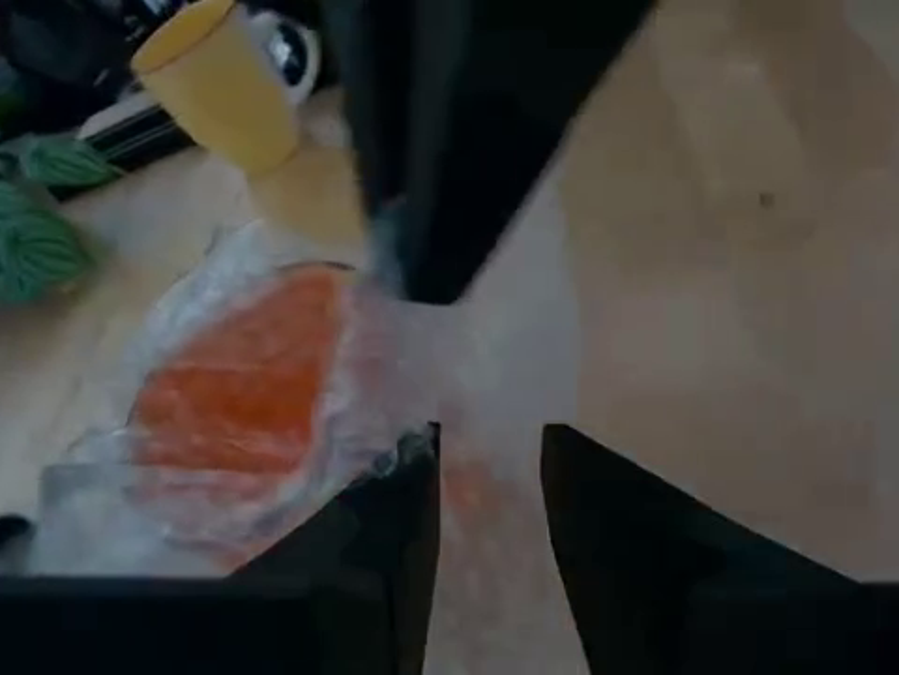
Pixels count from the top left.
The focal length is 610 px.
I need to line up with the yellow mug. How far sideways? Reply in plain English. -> It comes to 15.9cm to the left.
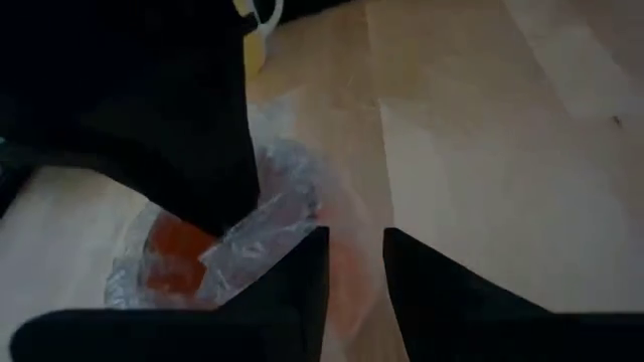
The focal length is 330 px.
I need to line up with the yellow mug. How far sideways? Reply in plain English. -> It comes to 9.2cm to the left.
